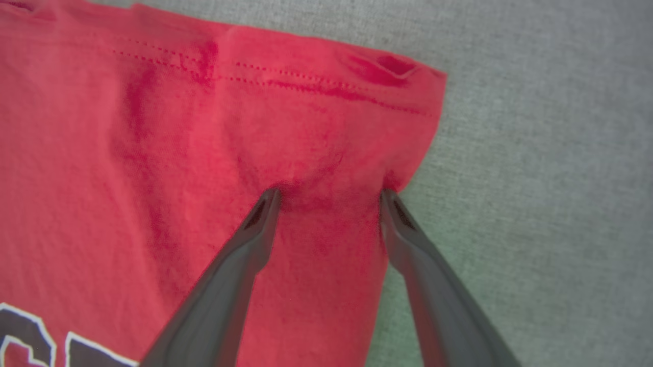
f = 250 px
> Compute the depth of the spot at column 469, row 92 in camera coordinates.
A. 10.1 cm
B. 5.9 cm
A
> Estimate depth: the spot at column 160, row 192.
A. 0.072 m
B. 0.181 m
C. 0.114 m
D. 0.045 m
C
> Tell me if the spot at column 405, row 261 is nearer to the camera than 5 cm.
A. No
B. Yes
A
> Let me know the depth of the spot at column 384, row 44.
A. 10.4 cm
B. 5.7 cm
A
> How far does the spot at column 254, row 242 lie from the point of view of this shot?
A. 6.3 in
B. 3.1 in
B
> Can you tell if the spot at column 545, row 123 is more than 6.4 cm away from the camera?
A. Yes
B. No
A
